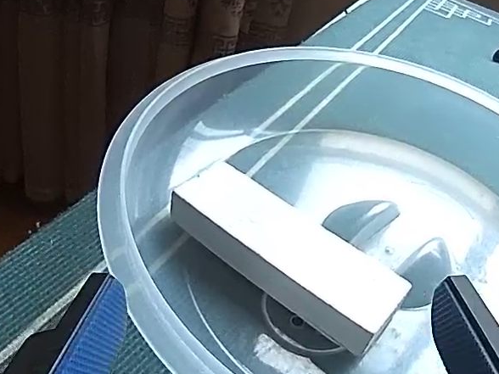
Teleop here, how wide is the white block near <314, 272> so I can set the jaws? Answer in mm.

31 millimetres

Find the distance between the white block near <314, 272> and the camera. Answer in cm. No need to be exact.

17 centimetres

